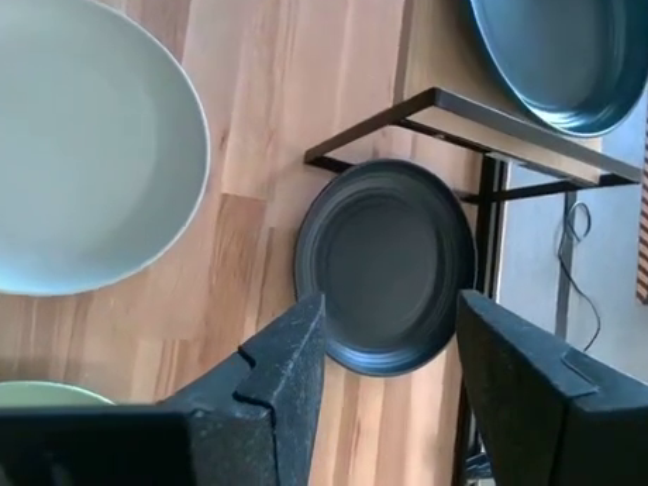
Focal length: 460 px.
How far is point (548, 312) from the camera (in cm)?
182.9
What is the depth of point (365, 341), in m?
0.418
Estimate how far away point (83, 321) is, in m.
0.319
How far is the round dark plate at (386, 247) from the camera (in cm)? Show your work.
Actual size: about 19.3 cm
Edge pixels: (339, 176), (435, 355)
Size in pixels = sqrt((435 - 339)^2 + (355 - 176)^2) = 203 px
Depth = focal length * actual size / size in pixels = 460 * 19.3 / 203 = 43.7 cm
